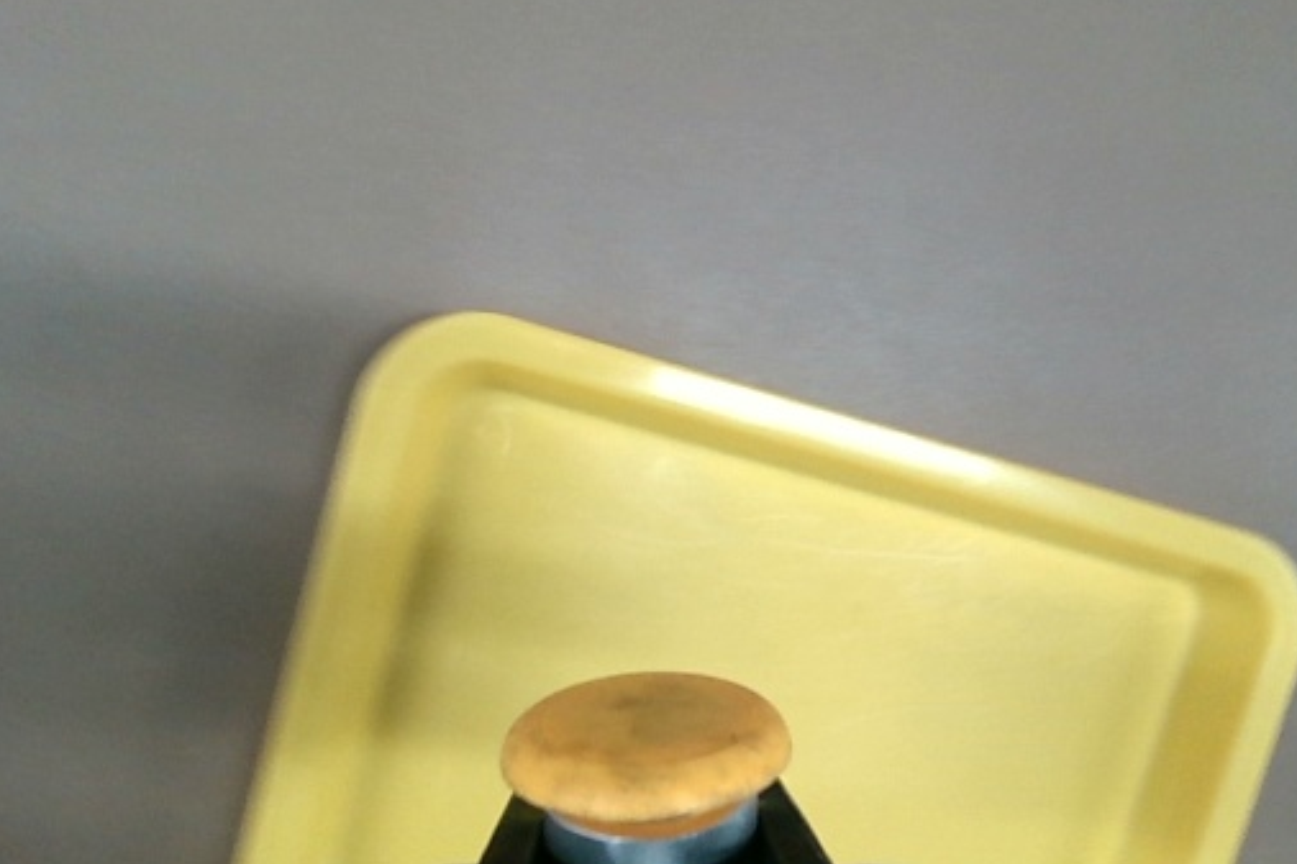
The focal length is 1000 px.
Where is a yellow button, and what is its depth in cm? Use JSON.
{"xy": [649, 762], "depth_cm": 12.2}
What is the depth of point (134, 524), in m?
0.314
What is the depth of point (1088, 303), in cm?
35.3
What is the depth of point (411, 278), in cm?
31.8
